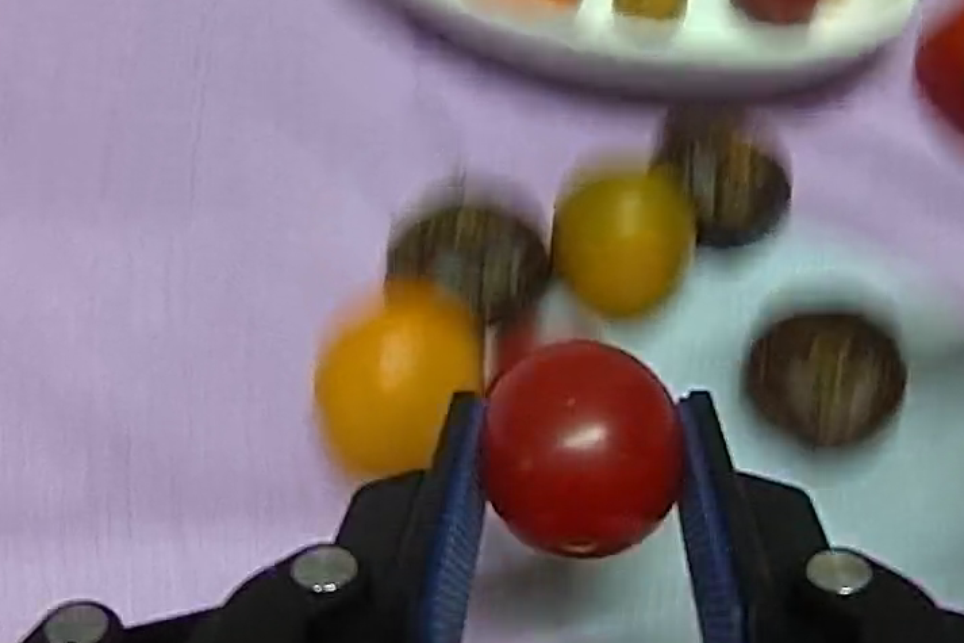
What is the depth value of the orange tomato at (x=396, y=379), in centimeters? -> 15.7 cm
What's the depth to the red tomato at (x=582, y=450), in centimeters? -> 10.2 cm
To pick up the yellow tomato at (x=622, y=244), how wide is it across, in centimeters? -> 3.5 cm
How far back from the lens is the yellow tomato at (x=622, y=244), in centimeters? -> 19.5 cm
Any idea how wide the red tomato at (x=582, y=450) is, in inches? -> 1.0 in
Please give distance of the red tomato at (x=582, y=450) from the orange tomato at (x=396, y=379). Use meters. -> 0.065 m
